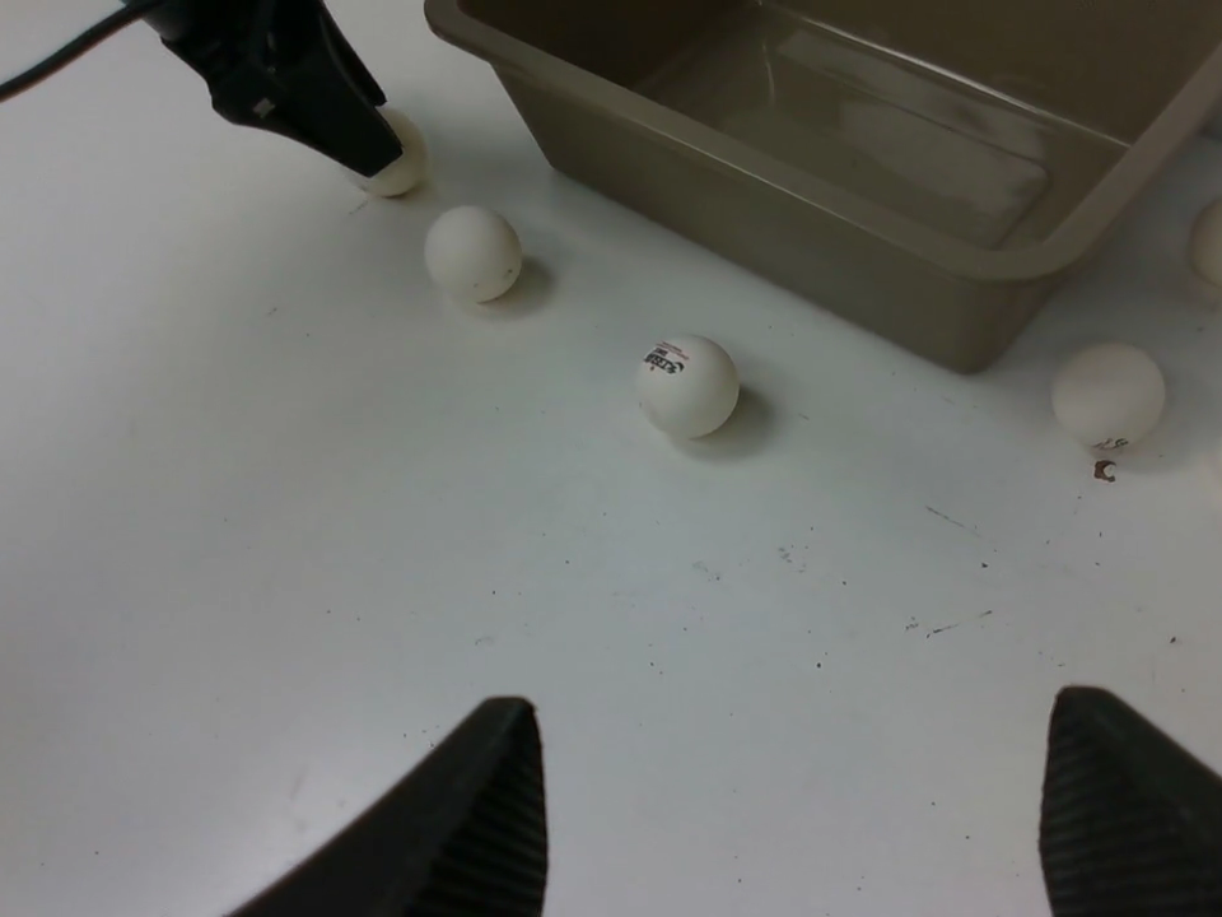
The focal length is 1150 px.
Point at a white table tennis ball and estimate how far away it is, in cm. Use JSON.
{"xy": [686, 380], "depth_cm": 43.1}
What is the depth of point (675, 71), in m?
0.601
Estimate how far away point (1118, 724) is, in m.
0.105
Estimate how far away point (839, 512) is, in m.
0.436
